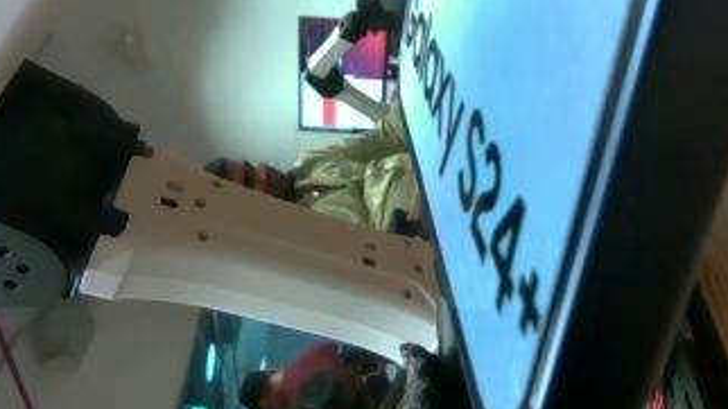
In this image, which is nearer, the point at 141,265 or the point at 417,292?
the point at 141,265

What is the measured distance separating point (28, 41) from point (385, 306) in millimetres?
204

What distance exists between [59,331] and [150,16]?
190.9 cm

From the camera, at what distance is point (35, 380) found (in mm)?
4485

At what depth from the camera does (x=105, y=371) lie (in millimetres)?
4608

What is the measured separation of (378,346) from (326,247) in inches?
2.53

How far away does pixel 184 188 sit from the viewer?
381 millimetres

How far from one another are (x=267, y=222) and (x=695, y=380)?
10.19 inches

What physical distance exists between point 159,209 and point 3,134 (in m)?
0.07

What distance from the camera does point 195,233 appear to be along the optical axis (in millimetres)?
370

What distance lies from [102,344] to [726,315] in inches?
180.82

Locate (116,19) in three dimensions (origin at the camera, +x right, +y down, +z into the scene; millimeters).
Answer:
(-1202, -928, 3808)

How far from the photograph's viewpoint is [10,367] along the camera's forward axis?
14.645 ft

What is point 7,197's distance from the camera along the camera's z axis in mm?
337

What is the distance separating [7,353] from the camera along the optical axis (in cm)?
445.6

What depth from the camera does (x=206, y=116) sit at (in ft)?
13.23

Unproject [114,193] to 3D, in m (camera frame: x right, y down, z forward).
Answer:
(-0.112, -0.007, 0.362)

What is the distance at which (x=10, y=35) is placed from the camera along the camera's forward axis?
0.926 feet

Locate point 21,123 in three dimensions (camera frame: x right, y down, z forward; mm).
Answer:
(-149, -38, 353)
